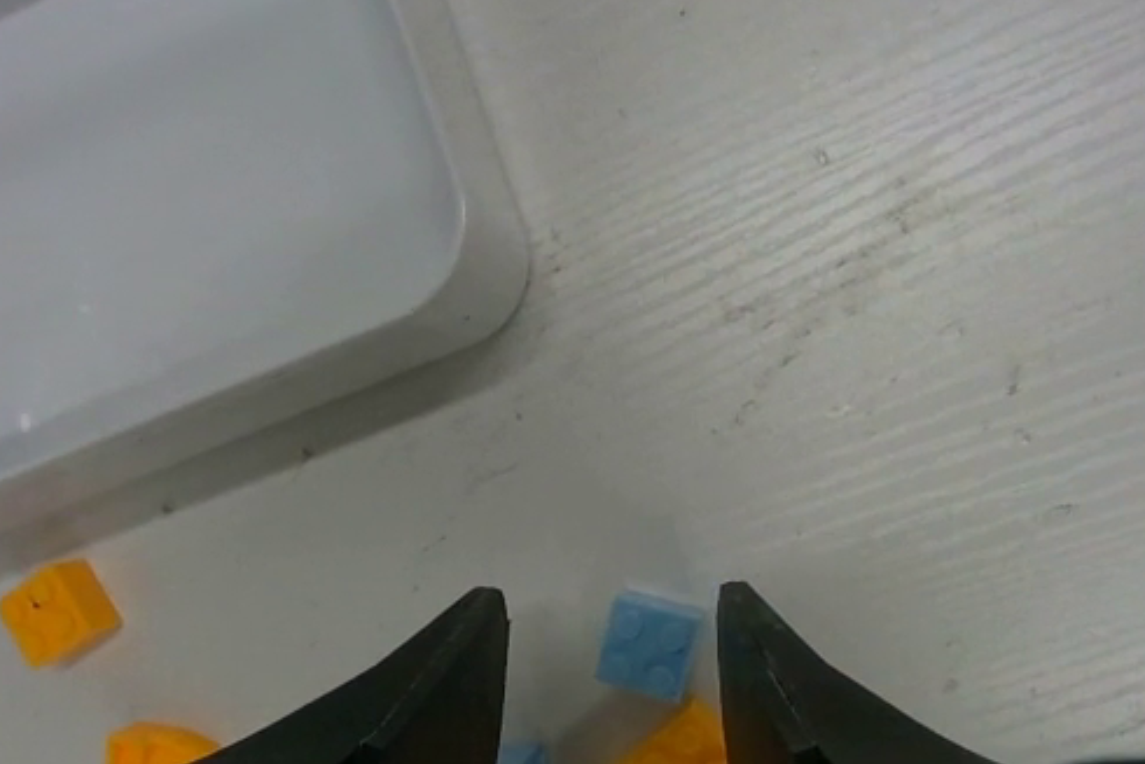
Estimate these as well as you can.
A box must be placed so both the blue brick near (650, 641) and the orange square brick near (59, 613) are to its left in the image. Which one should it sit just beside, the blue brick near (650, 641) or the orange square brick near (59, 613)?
the blue brick
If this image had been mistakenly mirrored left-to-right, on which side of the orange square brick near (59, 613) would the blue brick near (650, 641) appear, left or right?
left
